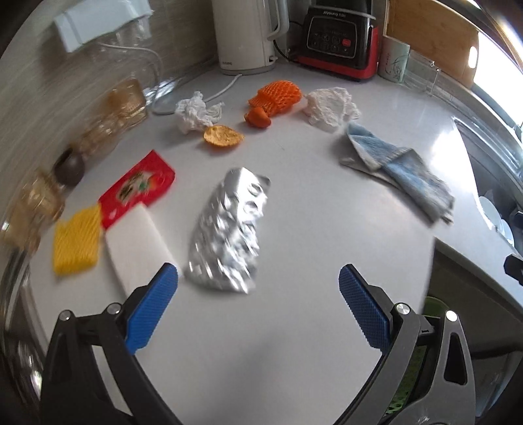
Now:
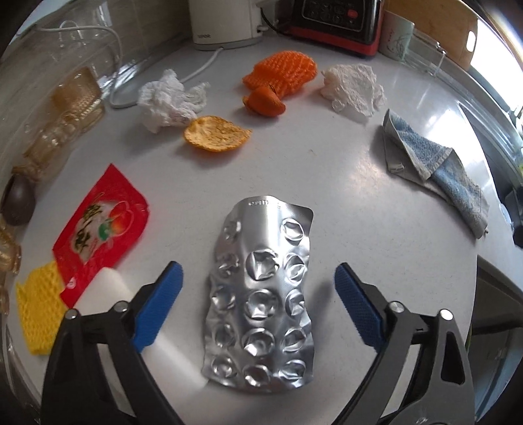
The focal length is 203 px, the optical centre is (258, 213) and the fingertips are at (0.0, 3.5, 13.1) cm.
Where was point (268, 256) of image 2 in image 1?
[234, 197]
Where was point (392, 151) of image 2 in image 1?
[348, 150]
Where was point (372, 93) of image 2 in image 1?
[343, 109]
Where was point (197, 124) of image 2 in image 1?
[212, 129]
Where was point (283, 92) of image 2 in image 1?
[274, 111]
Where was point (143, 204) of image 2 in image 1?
[171, 173]
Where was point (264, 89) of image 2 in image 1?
[259, 108]
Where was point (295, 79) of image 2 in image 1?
[282, 101]
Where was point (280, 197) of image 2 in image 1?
[251, 170]
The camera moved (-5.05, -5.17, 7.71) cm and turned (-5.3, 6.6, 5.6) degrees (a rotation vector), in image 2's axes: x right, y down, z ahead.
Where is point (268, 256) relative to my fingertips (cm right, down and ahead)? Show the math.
In image 1: (234, 197)
Lens distortion: small
With the camera's turn undone = (234, 197) rotated by (5.3, -6.6, -5.6) degrees = (207, 181)
Shift in y = 181 − 256 = -75 px
Pixels from centre = 181 − 213 = -32 px
Depth = (focal length × move down − pixels from centre × move ahead) ÷ shift = (203 × (-5.17) − (-32) × 7.71) ÷ (-75) = (-1049.51 − (-246.72)) ÷ (-75) = -802.79 ÷ (-75) = 10.7 cm
Right of the camera = (x − centre x) × depth ÷ focal length = (268 − 258) × 10.7 ÷ 203 = 0.5 cm
Down from the camera = (y − centre y) × depth ÷ focal length = (256 − 213) × 10.7 ÷ 203 = 2.3 cm
Offset = (right, down, depth) − fingertips = (0.5, 2.3, 10.7) − (0.0, 3.5, 13.1) = (0.5, -1.2, -2.4) cm
Is that point where the fingertips would close? maybe
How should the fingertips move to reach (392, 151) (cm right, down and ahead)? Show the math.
In image 1: (348, 150)
Lens distortion: too large to triangulate
Depth ≈ 15.6 cm
Right of the camera ≈ 12.9 cm
Down from the camera ≈ -5.9 cm
Offset = (right, down, depth) − fingertips = (12.9, -5.9, 15.6) − (0.0, 3.5, 13.1) = (12.9, -9.4, 2.5) cm
Is that point where the fingertips would close? no
